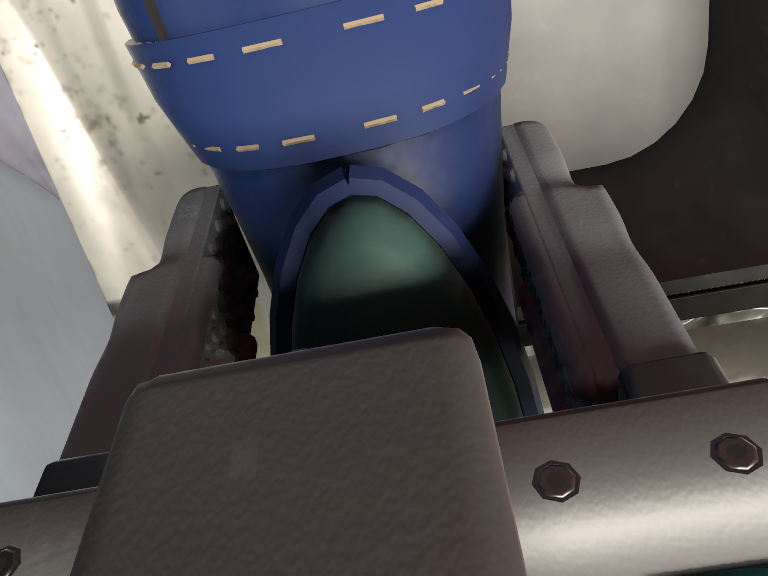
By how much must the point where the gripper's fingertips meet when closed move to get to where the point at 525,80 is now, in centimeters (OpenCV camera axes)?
(6.1, -6.5, 11.3)

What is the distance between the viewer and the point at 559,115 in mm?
277

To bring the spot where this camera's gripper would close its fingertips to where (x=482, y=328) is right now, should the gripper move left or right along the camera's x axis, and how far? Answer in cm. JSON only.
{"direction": "right", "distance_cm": 2.1}

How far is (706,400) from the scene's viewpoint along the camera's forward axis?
0.071 metres

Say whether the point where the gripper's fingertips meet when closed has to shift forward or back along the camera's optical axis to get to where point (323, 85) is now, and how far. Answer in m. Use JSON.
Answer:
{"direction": "back", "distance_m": 0.043}

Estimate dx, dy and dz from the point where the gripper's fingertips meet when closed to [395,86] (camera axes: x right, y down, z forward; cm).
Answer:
(0.5, -1.5, -4.3)

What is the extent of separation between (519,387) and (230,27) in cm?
8.5

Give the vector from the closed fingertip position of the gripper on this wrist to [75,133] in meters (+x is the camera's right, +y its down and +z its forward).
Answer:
(-0.099, -0.032, 0.064)

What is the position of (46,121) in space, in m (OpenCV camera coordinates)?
(-0.111, -0.055, 0.219)

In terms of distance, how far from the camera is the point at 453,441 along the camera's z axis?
1.86 inches

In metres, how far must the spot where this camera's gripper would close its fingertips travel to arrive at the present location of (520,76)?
0.143

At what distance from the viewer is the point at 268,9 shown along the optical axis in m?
0.115

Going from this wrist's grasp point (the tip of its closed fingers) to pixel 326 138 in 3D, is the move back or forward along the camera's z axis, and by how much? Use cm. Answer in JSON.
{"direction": "back", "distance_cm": 4.2}

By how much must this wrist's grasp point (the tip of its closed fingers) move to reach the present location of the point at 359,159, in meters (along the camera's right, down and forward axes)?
(-0.001, -0.003, -0.040)

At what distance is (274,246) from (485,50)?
53 millimetres

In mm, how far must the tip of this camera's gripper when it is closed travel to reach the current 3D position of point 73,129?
122

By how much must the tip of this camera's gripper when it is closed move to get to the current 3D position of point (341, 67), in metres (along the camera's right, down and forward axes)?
(-0.004, -0.018, -0.043)

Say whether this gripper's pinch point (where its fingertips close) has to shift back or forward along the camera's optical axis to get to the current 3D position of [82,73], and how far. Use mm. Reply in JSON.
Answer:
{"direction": "forward", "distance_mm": 55}

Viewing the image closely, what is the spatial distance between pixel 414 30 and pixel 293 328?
5.6 centimetres

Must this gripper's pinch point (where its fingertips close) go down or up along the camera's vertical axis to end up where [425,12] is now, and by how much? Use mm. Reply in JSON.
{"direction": "up", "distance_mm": 28}
